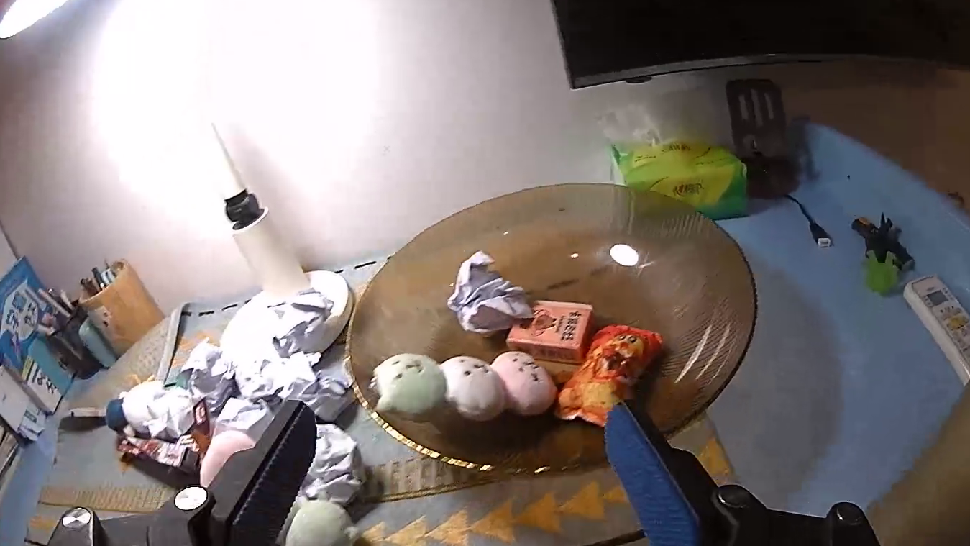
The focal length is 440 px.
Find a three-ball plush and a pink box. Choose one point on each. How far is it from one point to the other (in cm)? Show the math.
Three-ball plush: pixel (468, 386), depth ~ 25.9 cm
Pink box: pixel (550, 329), depth ~ 31.7 cm
Difference across the image ~ 6.7 cm
Depth difference = 31.7 - 25.9 = 5.8 cm
Total distance = sqrt(difference across the image**2 + depth difference**2) = sqrt(6.7**2 + 5.8**2) = 8.9 cm
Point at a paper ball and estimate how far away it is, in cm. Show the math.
Location: (490, 298)
Edges: (458, 274), (511, 327)
Apparent span = sqrt((511 - 458)**2 + (327 - 274)**2) = 75 px
Actual span ~ 5.6 cm
Distance = focal length * actual span / apparent span = 440 * 5.6 / 75 = 32.9 cm
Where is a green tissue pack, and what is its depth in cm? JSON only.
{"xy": [680, 174], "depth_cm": 38.2}
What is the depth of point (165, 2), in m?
0.320
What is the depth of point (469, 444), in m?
0.249
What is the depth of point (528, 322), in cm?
33.0
